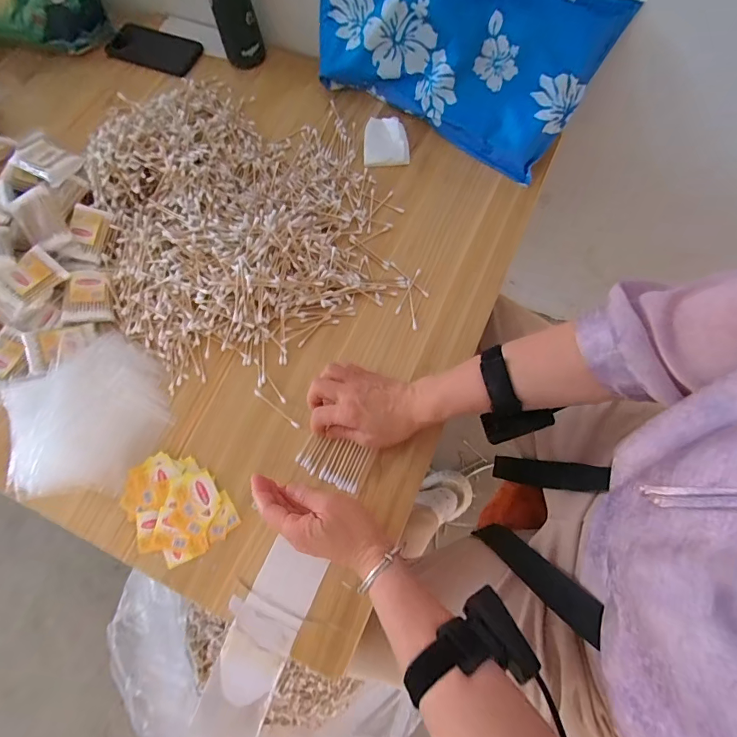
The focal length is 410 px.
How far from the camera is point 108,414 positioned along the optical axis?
462 mm

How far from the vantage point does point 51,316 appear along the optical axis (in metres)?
0.510

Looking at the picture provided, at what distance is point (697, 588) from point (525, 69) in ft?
1.845

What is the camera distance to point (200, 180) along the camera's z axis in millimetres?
540

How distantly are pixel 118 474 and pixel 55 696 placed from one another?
875 mm

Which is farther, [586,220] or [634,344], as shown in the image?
[586,220]

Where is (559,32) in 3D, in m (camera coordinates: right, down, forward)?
(0.218, -0.383, 0.464)

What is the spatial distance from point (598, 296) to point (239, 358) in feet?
2.466

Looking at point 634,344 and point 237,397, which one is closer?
point 634,344

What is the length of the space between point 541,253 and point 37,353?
0.845 m

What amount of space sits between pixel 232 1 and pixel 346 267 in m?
0.421

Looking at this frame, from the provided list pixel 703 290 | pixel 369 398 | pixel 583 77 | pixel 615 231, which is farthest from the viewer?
pixel 615 231

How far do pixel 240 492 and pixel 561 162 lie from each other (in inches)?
26.25

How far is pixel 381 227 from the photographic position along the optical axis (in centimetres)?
55.2

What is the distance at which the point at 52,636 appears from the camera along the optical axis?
90.1 centimetres

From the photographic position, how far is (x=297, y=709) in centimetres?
73.4

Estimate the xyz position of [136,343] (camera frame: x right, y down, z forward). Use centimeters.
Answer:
(-29.0, -3.2, 50.8)

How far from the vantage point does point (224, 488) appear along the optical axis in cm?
45.1

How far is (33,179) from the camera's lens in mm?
542

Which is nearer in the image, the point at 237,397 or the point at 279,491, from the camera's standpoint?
the point at 279,491

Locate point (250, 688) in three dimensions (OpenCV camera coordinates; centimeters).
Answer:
(-11.3, 30.7, 39.1)

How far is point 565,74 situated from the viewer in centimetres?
48.3

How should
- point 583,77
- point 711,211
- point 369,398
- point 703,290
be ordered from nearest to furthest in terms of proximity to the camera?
point 703,290 < point 369,398 < point 583,77 < point 711,211
